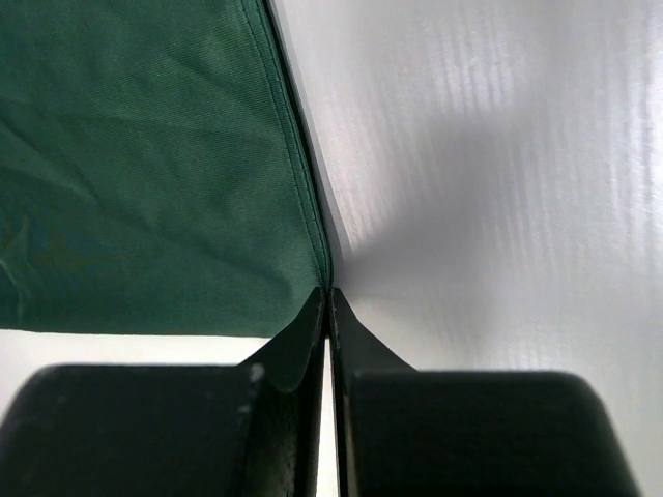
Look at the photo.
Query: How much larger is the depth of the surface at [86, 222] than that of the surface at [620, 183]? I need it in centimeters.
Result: It's 9.5 centimeters deeper.
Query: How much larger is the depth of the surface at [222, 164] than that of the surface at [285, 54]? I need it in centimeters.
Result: It's 2.7 centimeters deeper.
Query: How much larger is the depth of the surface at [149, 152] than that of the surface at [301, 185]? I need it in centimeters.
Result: It's 2.4 centimeters deeper.
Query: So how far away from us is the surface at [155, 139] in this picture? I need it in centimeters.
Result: Maybe 16.1 centimeters.
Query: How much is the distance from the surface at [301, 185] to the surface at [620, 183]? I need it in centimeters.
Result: Roughly 9.2 centimeters in a straight line.
